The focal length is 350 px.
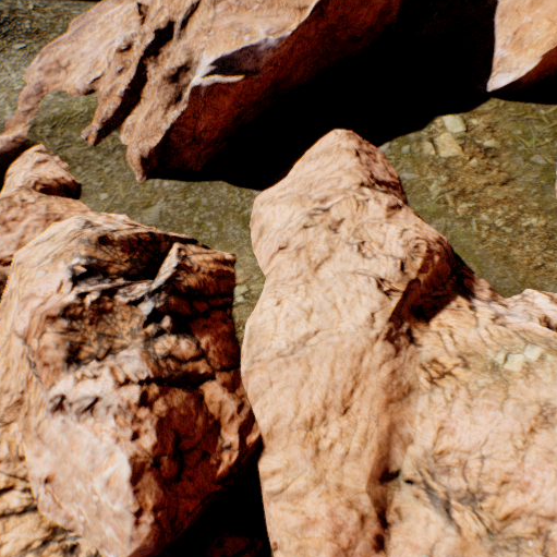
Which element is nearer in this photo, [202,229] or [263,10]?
[202,229]

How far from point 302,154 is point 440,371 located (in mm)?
17293

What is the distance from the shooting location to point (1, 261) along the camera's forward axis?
20.7 metres

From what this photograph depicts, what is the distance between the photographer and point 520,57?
25663 millimetres

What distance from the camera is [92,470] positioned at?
473 inches

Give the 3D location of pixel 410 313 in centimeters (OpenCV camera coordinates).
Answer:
(581, 155, 1577)

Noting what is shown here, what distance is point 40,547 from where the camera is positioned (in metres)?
12.2

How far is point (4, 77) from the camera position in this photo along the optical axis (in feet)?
122

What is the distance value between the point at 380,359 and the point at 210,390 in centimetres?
725

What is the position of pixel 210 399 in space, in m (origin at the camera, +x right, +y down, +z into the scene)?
(-2.84, 5.03, 14.43)

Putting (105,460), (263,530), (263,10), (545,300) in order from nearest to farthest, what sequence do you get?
(105,460) < (263,530) < (545,300) < (263,10)

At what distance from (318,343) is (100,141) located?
25.9 meters

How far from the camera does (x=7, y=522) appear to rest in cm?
1265

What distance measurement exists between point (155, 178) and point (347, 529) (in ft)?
80.5

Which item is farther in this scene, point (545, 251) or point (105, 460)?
point (545, 251)

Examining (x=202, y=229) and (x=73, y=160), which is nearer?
(x=202, y=229)

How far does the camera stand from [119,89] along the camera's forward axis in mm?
29196

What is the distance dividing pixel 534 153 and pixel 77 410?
29.5 meters

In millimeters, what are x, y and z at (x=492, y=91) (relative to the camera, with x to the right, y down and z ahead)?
(15729, -13866, 26467)

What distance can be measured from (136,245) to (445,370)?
15.4m

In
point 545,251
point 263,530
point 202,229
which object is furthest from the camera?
point 202,229

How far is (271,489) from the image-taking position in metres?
13.5

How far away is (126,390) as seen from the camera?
13.2 m
